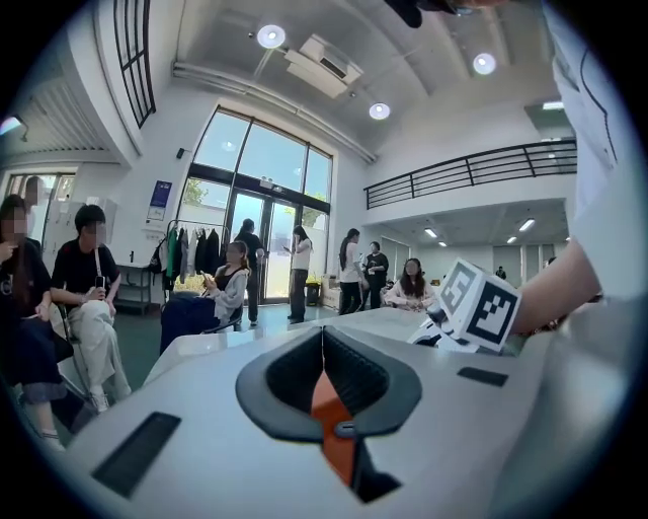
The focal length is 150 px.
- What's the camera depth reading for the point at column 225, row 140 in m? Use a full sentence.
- From the viewpoint of this photo, the point at column 225, row 140 is 2.53 meters away.
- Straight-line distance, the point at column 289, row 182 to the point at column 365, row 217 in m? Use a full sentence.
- The distance from the point at column 289, row 182 to the point at column 365, row 217 is 2.55 meters.
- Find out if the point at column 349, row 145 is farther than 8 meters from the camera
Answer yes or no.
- No
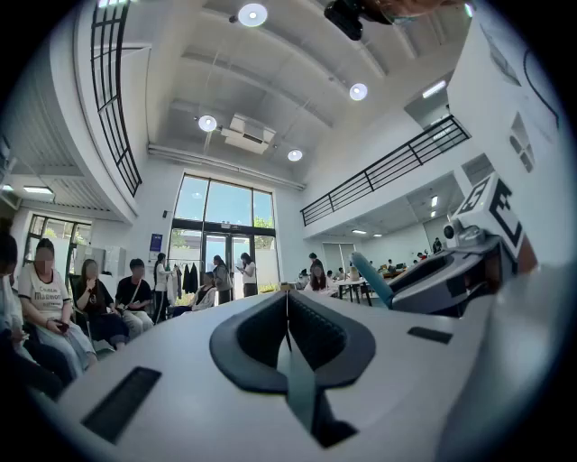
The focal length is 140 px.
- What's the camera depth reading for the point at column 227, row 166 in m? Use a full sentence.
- From the viewpoint of this photo, the point at column 227, row 166 is 4.23 meters away.
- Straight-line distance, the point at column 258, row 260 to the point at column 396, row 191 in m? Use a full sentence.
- The distance from the point at column 258, row 260 to the point at column 396, row 191 is 4.56 meters.
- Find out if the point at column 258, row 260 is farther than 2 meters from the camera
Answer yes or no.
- Yes
